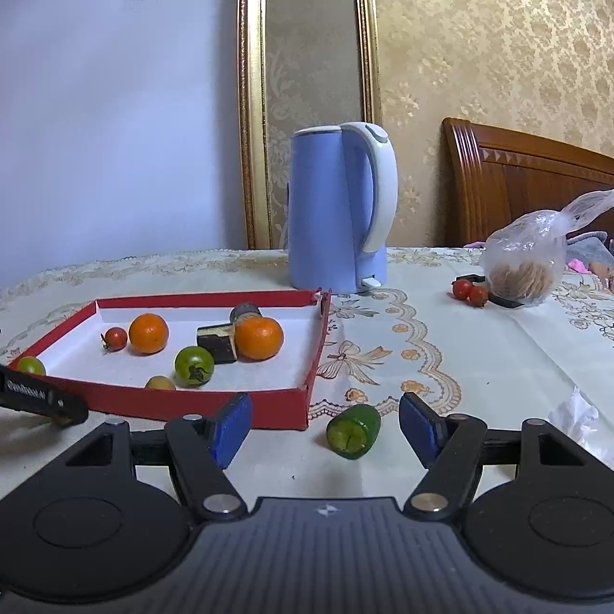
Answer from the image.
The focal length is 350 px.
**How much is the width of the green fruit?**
approximately 4 cm

